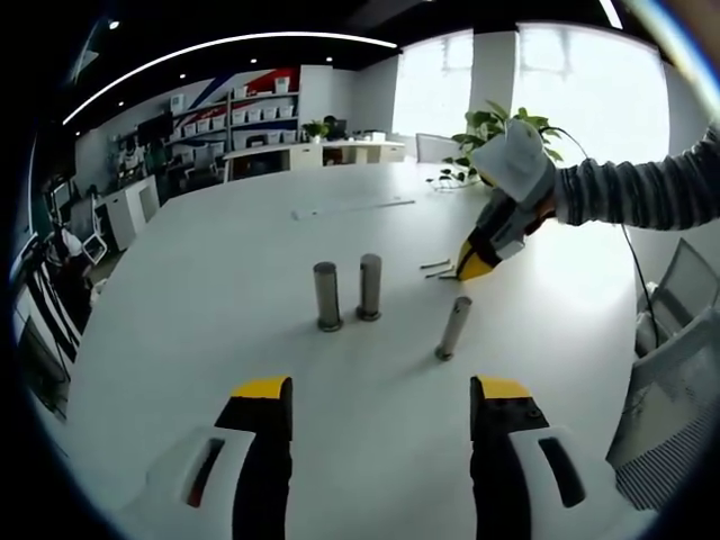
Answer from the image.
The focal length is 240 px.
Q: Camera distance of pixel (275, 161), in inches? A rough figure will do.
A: around 155 inches
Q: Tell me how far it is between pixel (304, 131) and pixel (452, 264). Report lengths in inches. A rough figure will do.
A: around 138 inches
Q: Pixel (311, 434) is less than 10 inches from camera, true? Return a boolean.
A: true
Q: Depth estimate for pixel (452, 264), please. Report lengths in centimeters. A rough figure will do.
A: around 34 centimeters
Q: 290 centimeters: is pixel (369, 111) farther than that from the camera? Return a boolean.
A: true
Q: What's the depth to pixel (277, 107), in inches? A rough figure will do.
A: around 149 inches
